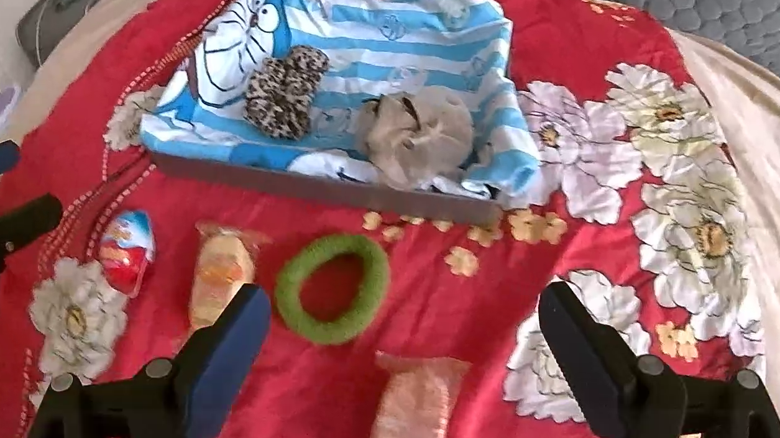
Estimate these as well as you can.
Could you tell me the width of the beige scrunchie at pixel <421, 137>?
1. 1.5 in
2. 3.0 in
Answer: 2
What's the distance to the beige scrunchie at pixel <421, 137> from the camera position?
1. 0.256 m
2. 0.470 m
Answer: 1
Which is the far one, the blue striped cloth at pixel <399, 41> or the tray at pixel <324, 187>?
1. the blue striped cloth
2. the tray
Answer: 1
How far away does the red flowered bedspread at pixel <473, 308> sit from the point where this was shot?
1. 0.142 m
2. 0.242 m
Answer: 2
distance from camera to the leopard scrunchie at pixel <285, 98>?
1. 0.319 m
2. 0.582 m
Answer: 1
